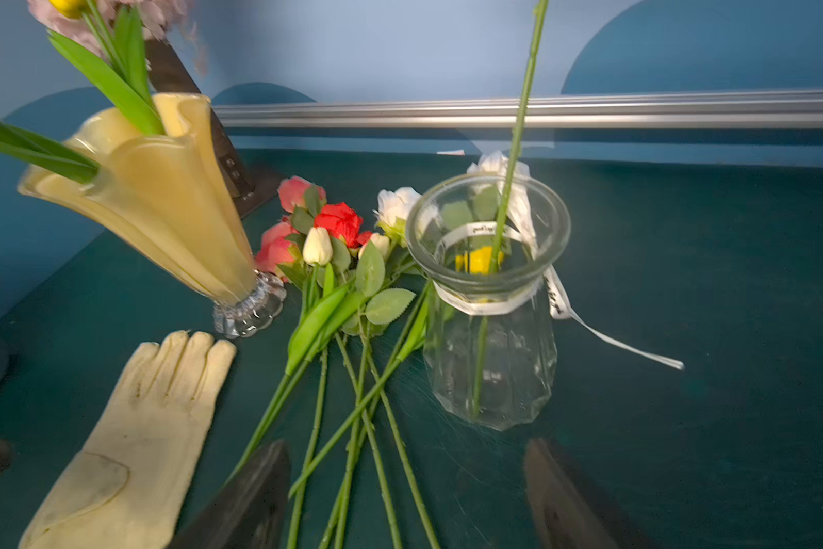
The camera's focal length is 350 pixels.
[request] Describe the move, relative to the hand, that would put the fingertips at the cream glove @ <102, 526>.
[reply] 262 mm left, 236 mm down and 114 mm forward in the hand's frame.
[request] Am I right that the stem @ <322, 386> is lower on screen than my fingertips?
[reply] No.
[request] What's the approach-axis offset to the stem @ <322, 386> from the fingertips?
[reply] Approximately 209 mm.
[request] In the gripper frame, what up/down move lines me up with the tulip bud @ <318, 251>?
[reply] The up/down move of the end effector in its own frame that lines it up with the tulip bud @ <318, 251> is 79 mm down.
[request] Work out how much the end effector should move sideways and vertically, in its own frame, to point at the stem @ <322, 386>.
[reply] The alignment correction needed for the stem @ <322, 386> in gripper coordinates is 82 mm left and 174 mm down.
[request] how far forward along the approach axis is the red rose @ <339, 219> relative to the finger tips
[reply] I'd say 376 mm.
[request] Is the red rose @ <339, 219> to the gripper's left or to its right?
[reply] My answer: left.
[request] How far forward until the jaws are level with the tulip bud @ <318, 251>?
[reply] Around 317 mm forward.
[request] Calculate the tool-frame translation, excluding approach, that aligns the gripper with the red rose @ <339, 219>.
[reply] To line the gripper up with the red rose @ <339, 219> in its own frame, it should move 82 mm left and 61 mm down.
